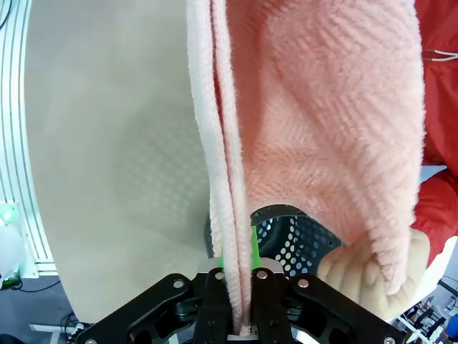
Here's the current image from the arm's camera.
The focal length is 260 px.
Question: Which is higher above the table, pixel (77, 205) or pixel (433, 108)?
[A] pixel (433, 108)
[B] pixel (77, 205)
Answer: A

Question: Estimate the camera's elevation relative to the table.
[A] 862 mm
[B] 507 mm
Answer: B

